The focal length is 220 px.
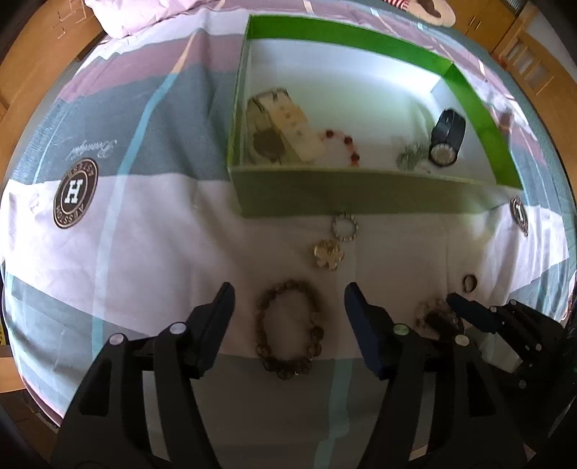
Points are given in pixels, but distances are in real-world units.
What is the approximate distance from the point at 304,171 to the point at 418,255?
0.444 ft

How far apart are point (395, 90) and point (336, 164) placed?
0.171 metres

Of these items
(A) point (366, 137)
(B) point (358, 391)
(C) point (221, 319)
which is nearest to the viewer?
(C) point (221, 319)

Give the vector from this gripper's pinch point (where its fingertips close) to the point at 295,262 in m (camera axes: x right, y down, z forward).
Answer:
(0.005, -0.012, 0.027)

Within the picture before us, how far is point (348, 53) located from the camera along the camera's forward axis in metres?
0.196

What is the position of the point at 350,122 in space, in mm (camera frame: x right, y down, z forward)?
(62, -108, 199)

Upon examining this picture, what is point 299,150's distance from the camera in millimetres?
120

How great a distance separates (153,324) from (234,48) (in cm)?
33.3

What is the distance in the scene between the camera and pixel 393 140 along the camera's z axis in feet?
0.655

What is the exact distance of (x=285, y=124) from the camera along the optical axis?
0.121 meters

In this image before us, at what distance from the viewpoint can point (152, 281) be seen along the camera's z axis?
0.142 m

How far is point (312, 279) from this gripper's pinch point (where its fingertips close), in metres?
0.031

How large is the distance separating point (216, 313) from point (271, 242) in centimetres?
8.1

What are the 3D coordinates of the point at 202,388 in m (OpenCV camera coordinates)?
(-0.064, 0.118, 0.125)

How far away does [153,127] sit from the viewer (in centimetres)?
17.5

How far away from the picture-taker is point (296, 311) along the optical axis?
148 millimetres

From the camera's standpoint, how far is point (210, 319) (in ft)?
0.263

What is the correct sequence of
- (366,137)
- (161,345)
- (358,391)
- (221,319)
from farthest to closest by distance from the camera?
(366,137) → (358,391) → (221,319) → (161,345)

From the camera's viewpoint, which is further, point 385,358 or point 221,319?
point 221,319

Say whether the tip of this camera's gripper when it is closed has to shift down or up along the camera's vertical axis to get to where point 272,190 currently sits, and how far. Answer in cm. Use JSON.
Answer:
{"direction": "up", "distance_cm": 5.6}

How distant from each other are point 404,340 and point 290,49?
280 millimetres

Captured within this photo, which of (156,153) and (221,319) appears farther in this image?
(156,153)

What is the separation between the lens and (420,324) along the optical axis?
0.501 ft

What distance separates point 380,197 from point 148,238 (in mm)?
173

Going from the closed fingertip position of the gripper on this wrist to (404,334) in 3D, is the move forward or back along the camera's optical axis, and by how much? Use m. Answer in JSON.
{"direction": "back", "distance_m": 0.059}

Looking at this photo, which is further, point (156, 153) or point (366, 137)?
point (366, 137)

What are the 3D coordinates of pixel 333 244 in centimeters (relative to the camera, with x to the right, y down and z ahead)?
(3.3, 1.1, 16.1)
